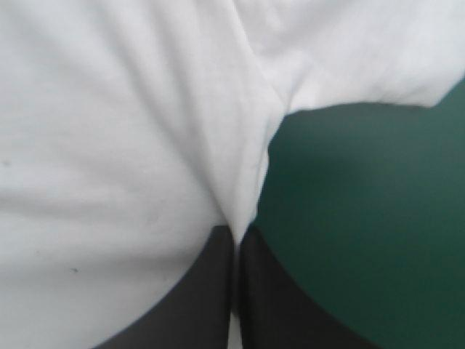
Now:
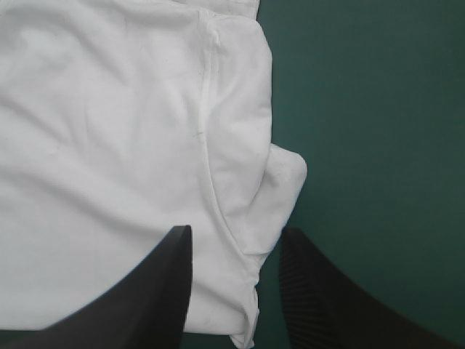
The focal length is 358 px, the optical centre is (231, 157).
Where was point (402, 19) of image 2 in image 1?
out of view
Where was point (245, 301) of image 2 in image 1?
out of view
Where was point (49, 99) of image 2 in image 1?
out of view
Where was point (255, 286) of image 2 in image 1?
out of view
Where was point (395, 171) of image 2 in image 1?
out of view
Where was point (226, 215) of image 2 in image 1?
out of view
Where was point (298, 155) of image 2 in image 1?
out of view
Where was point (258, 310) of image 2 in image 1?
out of view
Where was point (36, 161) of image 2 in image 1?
out of view
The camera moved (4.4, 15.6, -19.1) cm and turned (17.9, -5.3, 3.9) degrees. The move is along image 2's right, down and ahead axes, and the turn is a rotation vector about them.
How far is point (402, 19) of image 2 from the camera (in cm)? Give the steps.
Same point in image 1: out of view, so can't triangulate
Depth by eye ≈ 31.3 cm
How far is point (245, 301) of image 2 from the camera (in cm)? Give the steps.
Same point in image 1: out of view, so can't triangulate
Depth by eye ≈ 30.6 cm
